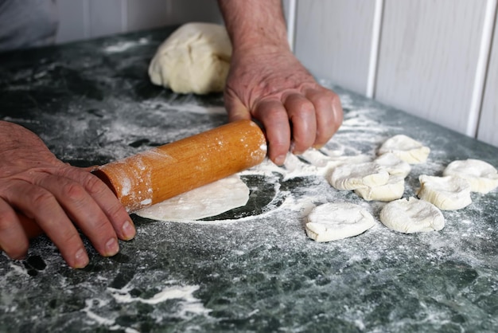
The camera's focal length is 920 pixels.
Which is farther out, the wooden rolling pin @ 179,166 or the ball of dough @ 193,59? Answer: ball of dough
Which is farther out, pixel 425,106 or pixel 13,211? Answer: pixel 425,106
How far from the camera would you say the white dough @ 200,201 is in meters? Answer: 0.964
